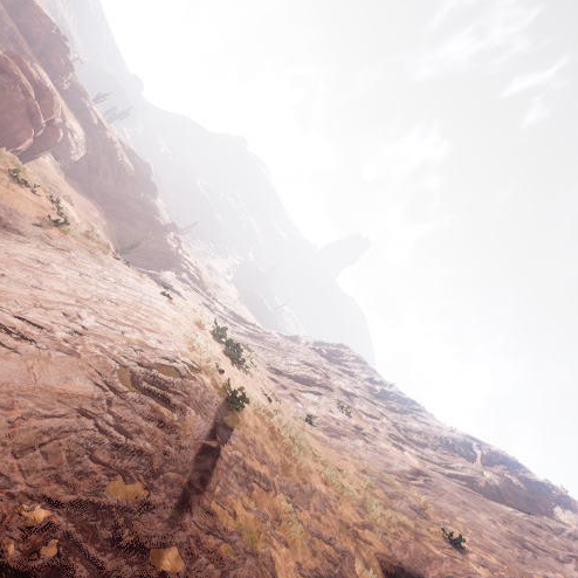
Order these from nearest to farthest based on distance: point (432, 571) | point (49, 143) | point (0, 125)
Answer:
point (432, 571) < point (0, 125) < point (49, 143)

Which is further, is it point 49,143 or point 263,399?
point 49,143

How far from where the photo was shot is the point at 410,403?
146 feet

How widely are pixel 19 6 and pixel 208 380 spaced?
59854mm

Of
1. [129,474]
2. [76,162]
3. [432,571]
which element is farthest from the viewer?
[76,162]

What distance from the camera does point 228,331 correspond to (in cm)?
4356

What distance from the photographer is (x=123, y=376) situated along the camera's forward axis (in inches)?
256

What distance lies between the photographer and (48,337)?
6.10 metres

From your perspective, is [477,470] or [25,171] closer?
[25,171]

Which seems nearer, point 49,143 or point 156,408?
point 156,408

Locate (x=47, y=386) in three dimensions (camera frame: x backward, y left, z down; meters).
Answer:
(-5.34, 3.45, 1.38)

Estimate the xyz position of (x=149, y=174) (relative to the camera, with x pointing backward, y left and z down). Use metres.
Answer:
(-64.79, 24.62, -20.13)

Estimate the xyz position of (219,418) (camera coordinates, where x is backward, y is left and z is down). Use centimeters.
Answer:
(-757, 140, 257)

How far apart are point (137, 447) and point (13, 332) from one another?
2.58m

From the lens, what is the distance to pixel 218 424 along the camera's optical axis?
743 centimetres

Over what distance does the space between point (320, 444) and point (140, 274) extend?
983 centimetres

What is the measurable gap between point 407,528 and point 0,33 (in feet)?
191

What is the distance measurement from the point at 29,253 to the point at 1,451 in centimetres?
675

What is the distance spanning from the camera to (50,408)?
5.13 meters

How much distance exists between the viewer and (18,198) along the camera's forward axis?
12952 millimetres

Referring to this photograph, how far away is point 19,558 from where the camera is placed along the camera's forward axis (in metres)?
3.84

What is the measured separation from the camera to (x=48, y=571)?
156 inches

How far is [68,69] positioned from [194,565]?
62851 millimetres
